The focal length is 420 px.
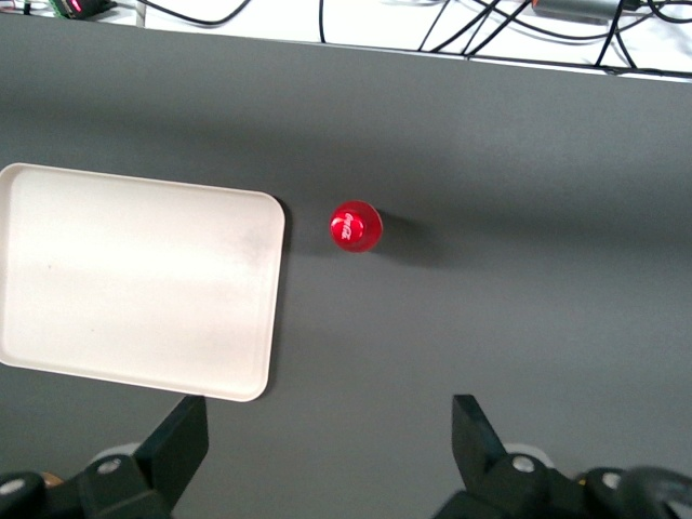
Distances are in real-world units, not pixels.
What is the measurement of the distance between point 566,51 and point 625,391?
1.371 ft

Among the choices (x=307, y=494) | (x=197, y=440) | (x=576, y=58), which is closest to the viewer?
(x=197, y=440)

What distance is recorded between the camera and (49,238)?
1.772 feet

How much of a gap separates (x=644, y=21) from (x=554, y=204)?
9.06 inches

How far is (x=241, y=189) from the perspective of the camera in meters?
0.519

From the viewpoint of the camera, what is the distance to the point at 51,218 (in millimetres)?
538

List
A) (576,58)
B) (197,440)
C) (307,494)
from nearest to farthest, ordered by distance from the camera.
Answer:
(197,440) → (576,58) → (307,494)

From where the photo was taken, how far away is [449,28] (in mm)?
491

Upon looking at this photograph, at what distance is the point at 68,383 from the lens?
0.553 meters

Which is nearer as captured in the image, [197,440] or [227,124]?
[197,440]

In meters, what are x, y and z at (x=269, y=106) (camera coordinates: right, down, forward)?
(-0.100, -0.188, 0.509)

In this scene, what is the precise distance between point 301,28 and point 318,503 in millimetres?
604

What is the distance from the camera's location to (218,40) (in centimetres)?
50.6

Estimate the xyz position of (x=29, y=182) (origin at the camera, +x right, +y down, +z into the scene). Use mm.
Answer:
(-418, -101, 536)

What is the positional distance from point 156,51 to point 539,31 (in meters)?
0.462

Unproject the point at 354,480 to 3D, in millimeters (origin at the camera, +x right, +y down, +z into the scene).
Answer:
(4, 287, 539)

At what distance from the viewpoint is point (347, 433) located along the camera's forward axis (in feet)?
1.753

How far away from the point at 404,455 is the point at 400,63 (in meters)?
0.487

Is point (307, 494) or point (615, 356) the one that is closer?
point (615, 356)

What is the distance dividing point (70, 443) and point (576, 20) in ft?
2.745

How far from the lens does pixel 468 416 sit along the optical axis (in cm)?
12.0

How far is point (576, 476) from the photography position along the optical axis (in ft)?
1.705
